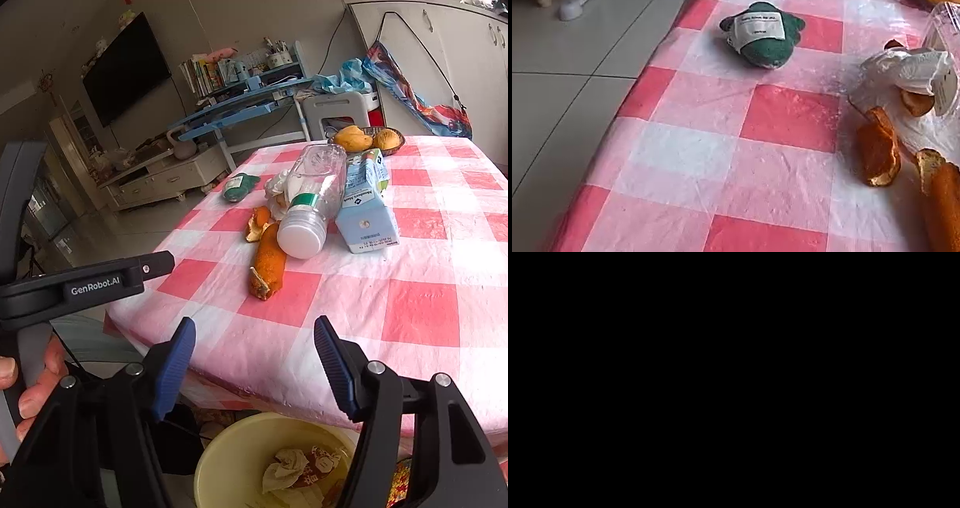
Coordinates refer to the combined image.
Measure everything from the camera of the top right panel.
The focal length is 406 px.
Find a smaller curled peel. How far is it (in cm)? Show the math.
Position in the image: (878, 146)
Opposite edges: (870, 109), (886, 186)
Span in the image = sqrt((886 - 870)**2 + (186 - 109)**2) = 79 px
Actual span ~ 4.3 cm
Distance from the camera = focal length * actual span / span in the image = 406 * 4.3 / 79 = 22.1 cm
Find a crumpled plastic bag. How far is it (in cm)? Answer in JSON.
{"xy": [901, 74], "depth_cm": 22.0}
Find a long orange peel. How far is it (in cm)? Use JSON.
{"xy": [957, 248], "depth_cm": 16.9}
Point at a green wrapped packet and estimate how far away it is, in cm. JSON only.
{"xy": [760, 34], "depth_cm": 26.5}
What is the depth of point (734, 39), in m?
0.272
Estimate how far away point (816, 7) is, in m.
0.344
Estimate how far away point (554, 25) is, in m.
1.148
